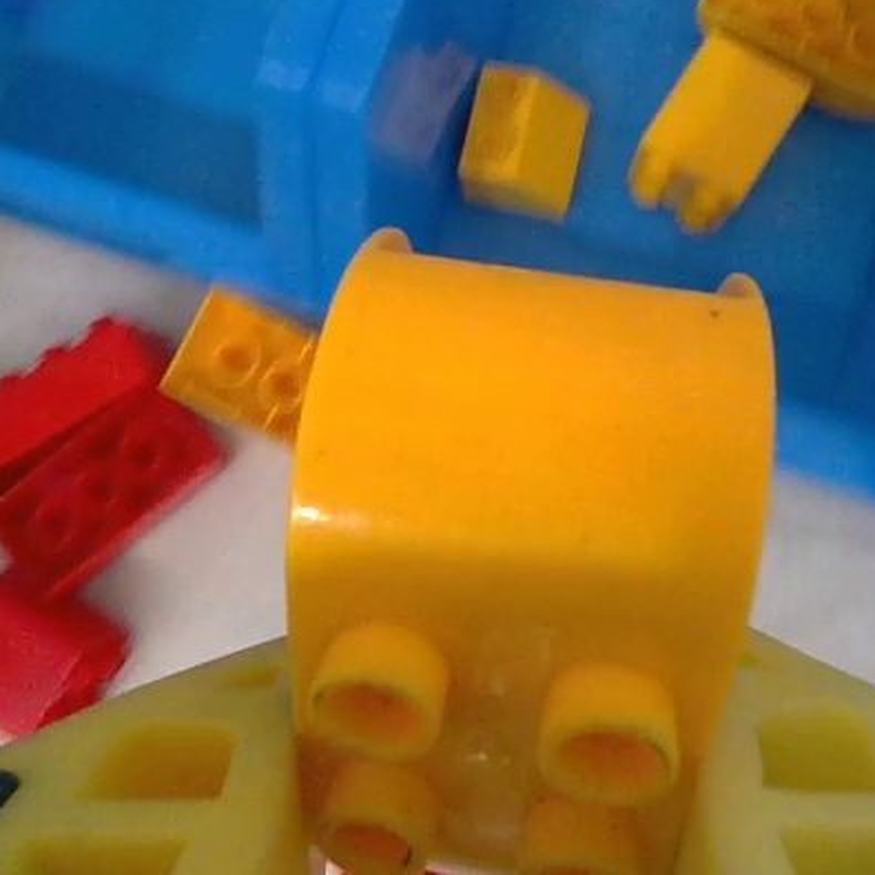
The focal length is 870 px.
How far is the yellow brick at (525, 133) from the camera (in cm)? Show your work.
Physical span ≈ 3.9 cm
Edges: (508, 209), (540, 73)
Span in the image = √((540 - 508)² + (209 - 73)²) = 140 px
Depth = focal length · physical span / span in the image = 870 · 3.9 / 140 = 24.2 cm
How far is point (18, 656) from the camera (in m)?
0.233
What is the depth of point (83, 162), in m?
0.278
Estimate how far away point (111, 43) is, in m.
0.283
